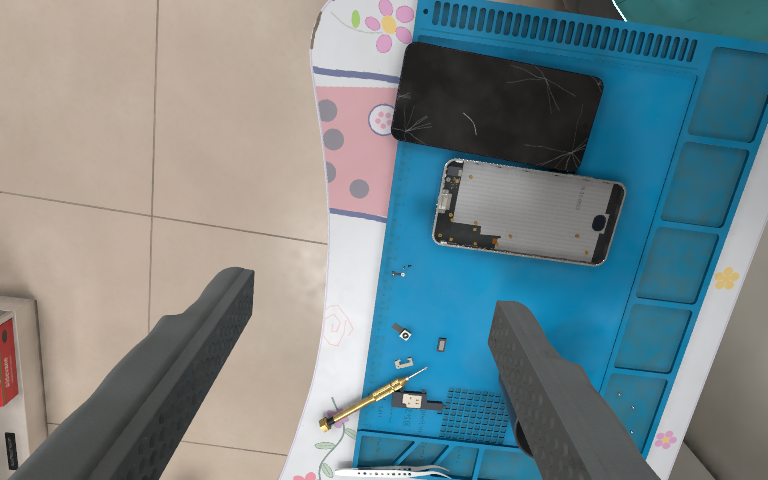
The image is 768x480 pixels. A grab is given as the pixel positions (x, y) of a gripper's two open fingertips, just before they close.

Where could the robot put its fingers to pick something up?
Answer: [[361, 385], [377, 407]]

